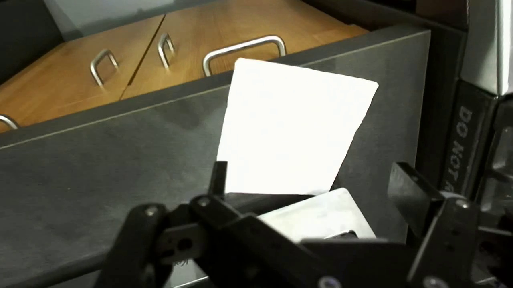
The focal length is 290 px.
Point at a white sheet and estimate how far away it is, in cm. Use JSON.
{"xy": [296, 110], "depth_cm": 30.0}
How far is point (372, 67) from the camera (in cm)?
29.0
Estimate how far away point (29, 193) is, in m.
0.305
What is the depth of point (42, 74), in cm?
63.5
